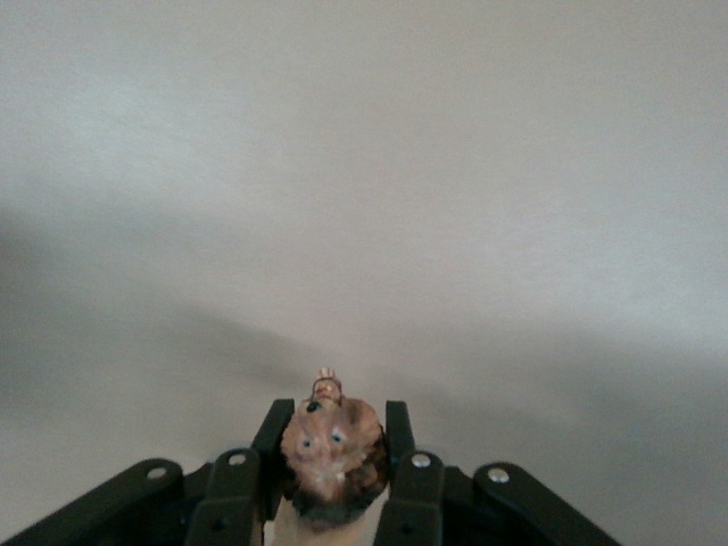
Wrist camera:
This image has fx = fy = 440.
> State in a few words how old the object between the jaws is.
Can't tell its age
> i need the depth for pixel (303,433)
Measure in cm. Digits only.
11.8
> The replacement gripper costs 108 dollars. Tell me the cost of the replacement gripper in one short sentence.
The replacement gripper costs 108 dollars.
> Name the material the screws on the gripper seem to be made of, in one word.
Metal
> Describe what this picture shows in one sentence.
A black gripper holds a small brown figurine with a face and a coppery top in front of a plain, pale grey background.
